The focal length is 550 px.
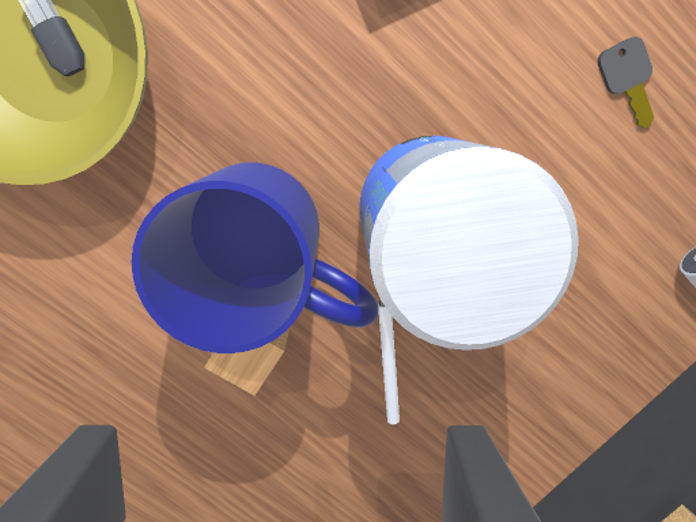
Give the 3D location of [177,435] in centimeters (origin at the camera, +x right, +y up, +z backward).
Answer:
(-10.3, -10.6, -33.0)

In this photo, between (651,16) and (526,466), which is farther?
(526,466)

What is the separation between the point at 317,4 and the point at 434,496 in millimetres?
293

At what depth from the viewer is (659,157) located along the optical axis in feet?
0.955

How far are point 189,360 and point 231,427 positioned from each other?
4.9 centimetres

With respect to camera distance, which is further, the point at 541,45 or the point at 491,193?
the point at 541,45

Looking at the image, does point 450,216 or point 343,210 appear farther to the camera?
point 343,210

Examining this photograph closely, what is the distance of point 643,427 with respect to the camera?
1046 millimetres

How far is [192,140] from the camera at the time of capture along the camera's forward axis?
285 mm

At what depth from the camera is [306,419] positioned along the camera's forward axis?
1.079ft

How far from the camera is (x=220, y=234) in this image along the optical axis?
0.295 meters

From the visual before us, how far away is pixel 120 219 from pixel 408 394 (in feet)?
0.628

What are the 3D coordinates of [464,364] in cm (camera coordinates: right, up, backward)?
(6.8, -6.1, -32.1)

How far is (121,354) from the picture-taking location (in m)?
0.316

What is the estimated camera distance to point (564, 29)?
0.274 metres

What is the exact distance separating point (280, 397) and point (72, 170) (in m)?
0.167

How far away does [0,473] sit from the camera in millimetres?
336
